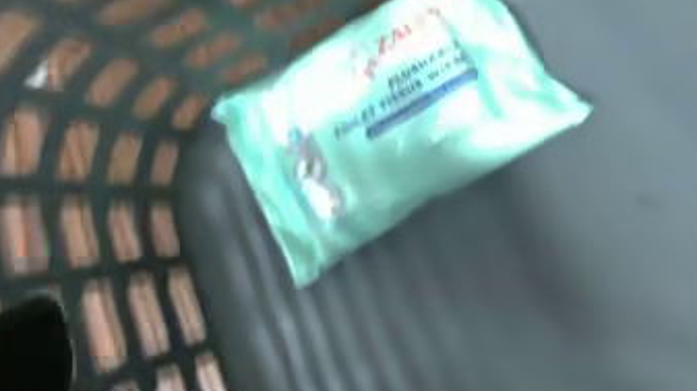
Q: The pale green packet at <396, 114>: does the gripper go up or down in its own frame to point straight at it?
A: down
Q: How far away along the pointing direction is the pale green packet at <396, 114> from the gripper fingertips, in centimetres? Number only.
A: 16.8
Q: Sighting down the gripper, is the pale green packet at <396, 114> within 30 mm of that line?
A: No
